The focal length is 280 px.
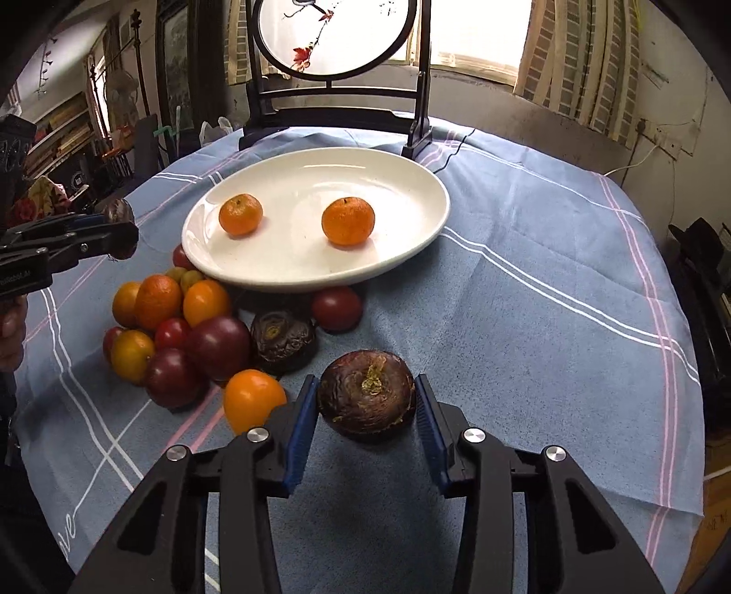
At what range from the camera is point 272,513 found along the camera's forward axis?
111 millimetres

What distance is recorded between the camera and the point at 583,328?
185 mm

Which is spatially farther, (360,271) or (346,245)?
(346,245)

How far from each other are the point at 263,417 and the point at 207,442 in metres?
0.05

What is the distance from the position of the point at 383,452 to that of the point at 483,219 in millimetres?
253

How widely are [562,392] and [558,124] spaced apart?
1.06m

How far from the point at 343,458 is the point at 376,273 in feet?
0.37

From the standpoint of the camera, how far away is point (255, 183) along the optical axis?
0.981ft

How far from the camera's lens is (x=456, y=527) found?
0.11m

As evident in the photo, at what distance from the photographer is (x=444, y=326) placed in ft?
0.61

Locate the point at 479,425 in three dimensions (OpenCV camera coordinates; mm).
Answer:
(64, 66, 143)

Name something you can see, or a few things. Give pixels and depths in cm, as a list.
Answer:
- blue striped cloth (525, 297): 20.7 cm
- red fruit (337, 307): 17.5 cm

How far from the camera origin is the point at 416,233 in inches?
8.97

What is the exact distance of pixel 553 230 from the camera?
0.28 m

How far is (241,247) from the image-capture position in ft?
0.77

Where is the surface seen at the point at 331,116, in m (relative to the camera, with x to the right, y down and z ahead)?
(-0.067, -0.356, 0.422)

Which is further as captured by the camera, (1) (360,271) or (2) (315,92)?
(2) (315,92)

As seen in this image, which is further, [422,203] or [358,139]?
[358,139]
